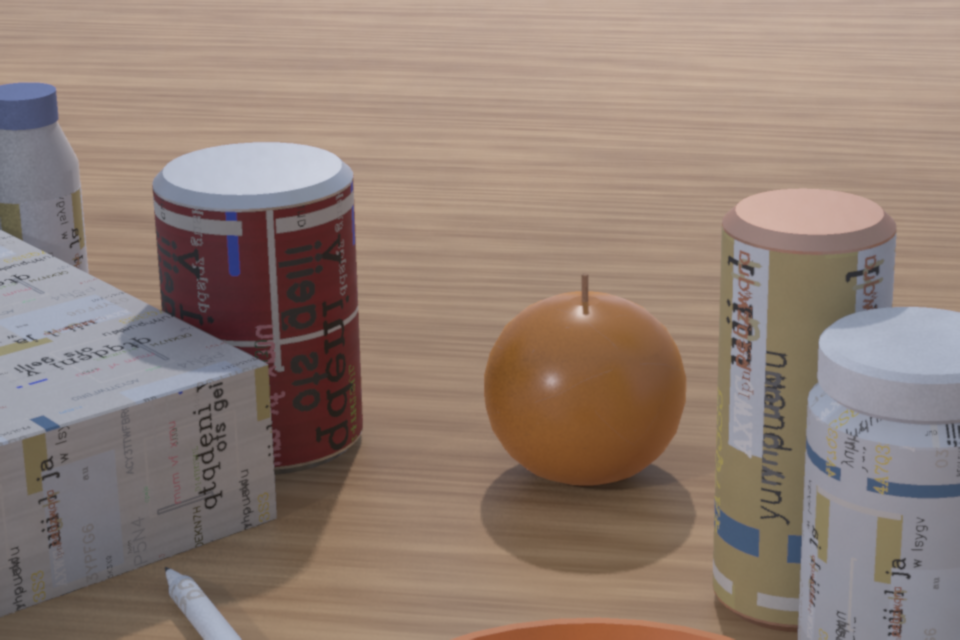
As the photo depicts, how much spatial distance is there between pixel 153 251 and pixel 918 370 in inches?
20.94

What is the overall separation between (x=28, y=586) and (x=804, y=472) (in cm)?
25.6

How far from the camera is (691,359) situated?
89.6 centimetres

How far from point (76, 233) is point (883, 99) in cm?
55.2

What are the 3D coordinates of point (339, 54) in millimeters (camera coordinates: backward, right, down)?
(-1401, -92, -175)

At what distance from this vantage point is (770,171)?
1.14m

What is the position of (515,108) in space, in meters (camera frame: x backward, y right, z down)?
(-1.270, 0.021, -0.126)

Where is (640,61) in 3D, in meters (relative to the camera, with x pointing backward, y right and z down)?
(-1.370, 0.103, -0.166)

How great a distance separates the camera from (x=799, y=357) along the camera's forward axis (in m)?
0.64

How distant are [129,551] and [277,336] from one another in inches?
3.90

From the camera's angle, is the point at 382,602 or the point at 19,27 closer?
the point at 382,602

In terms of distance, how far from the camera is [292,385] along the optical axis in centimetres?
78.2

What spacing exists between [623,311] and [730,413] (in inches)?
4.27

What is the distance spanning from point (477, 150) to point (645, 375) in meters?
0.46

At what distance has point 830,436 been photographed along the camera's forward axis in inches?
23.75

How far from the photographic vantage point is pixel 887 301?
649 millimetres

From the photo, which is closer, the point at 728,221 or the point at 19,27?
the point at 728,221

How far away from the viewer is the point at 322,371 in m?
0.79

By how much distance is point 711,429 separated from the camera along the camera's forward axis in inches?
32.63

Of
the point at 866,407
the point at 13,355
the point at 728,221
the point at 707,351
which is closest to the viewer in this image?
the point at 866,407

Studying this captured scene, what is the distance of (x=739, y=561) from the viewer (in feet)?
2.22

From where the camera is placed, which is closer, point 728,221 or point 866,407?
point 866,407

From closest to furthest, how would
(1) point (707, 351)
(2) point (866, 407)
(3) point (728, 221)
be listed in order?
(2) point (866, 407) < (3) point (728, 221) < (1) point (707, 351)
